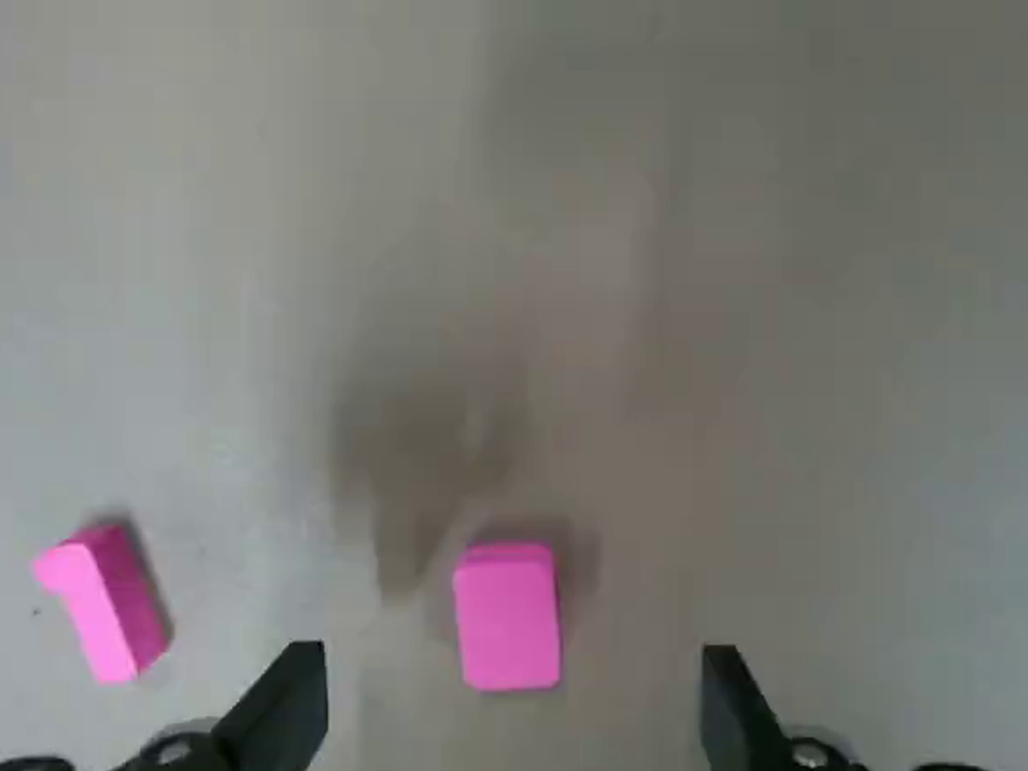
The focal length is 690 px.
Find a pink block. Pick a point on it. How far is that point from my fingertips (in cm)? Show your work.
Where the fingertips would meet: pixel (517, 658), depth: about 15.6 cm
Pink block: pixel (93, 568), depth: about 16.3 cm
Ahead = object depth - fingertip depth = 16.3 - 15.6 = 0.7 cm
Right of the fingertips: about -10.2 cm
Down from the fingertips: about -1.9 cm
Distance = sqrt(ahead^2 + right^2 + down^2) = sqrt(0.7^2 + (-10.2)^2 + (-1.9)^2) = 10.4 cm
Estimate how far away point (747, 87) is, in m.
0.145
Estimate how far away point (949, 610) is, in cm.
17.2
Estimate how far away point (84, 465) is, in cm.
16.9
